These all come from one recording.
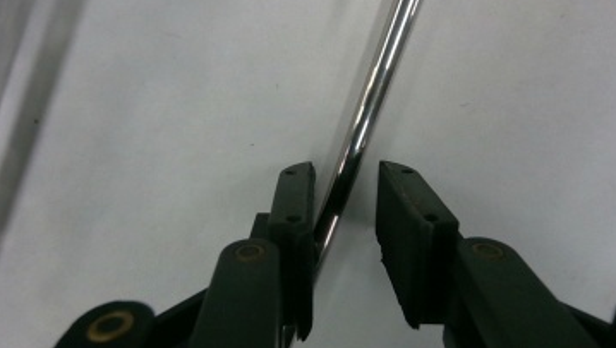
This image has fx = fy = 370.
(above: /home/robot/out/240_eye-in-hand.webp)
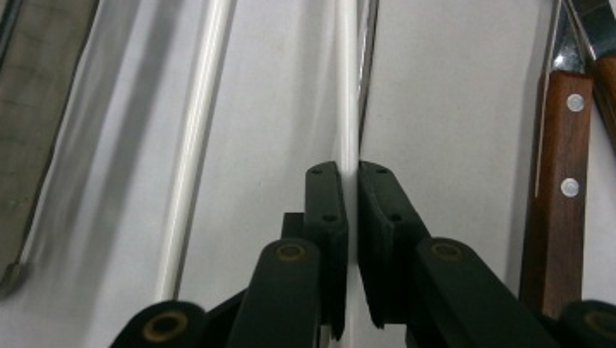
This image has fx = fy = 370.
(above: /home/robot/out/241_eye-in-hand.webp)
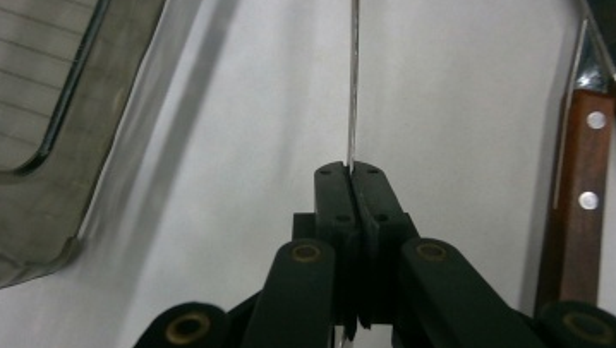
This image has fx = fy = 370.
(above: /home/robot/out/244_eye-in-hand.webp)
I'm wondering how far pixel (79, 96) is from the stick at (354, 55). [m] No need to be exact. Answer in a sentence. Going straight from the stick at (354, 55) to pixel (79, 96) covers 0.09 metres.
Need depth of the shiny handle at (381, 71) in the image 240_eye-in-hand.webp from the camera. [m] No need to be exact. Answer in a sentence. By my estimate, the shiny handle at (381, 71) in the image 240_eye-in-hand.webp is 0.11 metres from the camera.
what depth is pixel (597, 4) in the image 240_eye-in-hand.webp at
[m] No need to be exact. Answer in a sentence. The distance between the lens and pixel (597, 4) in the image 240_eye-in-hand.webp is 0.10 metres.
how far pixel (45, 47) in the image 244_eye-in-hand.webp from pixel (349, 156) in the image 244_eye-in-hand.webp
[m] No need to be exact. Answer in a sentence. Taking depth into account, pixel (45, 47) in the image 244_eye-in-hand.webp and pixel (349, 156) in the image 244_eye-in-hand.webp are 0.11 metres apart.
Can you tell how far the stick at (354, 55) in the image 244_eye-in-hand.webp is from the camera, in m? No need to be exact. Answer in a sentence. Measured from the camera, the stick at (354, 55) in the image 244_eye-in-hand.webp is 0.13 metres away.
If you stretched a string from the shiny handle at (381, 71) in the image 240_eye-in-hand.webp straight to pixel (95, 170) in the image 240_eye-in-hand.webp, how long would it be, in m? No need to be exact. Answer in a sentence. Pixel (95, 170) in the image 240_eye-in-hand.webp lies at a distance from the shiny handle at (381, 71) in the image 240_eye-in-hand.webp of about 0.09 metres.
